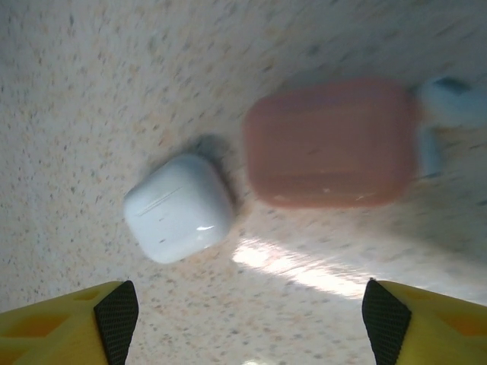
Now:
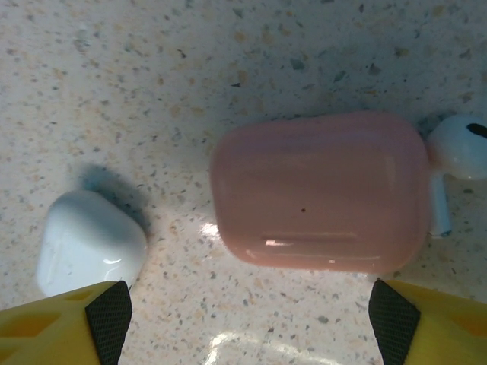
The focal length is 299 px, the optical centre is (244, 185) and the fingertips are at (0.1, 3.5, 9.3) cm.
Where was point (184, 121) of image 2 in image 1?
[226, 99]
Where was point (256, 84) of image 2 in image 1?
[281, 66]
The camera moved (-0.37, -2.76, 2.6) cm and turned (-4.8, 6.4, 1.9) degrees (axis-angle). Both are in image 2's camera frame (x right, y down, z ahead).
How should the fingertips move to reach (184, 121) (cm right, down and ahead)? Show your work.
In image 1: (226, 99)
Lens distortion: small
With the camera's turn undone = (226, 99) rotated by (4.8, -6.4, -1.9) degrees = (188, 71)
Disparity in y = 71 - 121 = -50 px
Pixels from centre = 71 - 185 = -114 px
Depth = (focal length * move down - pixels from centre * move ahead) / disparity = (299 * (-2.76) - (-114) * 2.6) / (-50) = (-825.24 - (-296.4)) / (-50) = -528.84 / (-50) = 10.6 cm
Right of the camera = (x - centre x) * depth / focal length = (184 - 244) * 10.6 / 299 = -2.1 cm
Down from the camera = (y - centre y) * depth / focal length = (121 - 185) * 10.6 / 299 = -2.3 cm
From the fingertips = (right, down, depth) - fingertips = (-2.1, -2.3, 10.6) - (0.1, 3.5, 9.3) = (-2.2, -5.8, 1.3) cm
Is that point where the fingertips would close? no
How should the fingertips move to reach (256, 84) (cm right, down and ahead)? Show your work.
In image 1: (281, 66)
Lens distortion: small
With the camera's turn undone = (281, 66) rotated by (4.8, -6.4, -1.9) degrees = (244, 36)
Disparity in y = 36 - 84 = -48 px
Pixels from centre = 36 - 185 = -149 px
Depth = (focal length * move down - pixels from centre * move ahead) / disparity = (299 * (-2.76) - (-149) * 2.6) / (-48) = (-825.24 - (-387.4)) / (-48) = -437.84 / (-48) = 9.1 cm
Right of the camera = (x - centre x) * depth / focal length = (256 - 244) * 9.1 / 299 = 0.4 cm
Down from the camera = (y - centre y) * depth / focal length = (84 - 185) * 9.1 / 299 = -3.1 cm
From the fingertips = (right, down, depth) - fingertips = (0.4, -3.1, 9.1) - (0.1, 3.5, 9.3) = (0.3, -6.6, -0.2) cm
Is that point where the fingertips would close? no
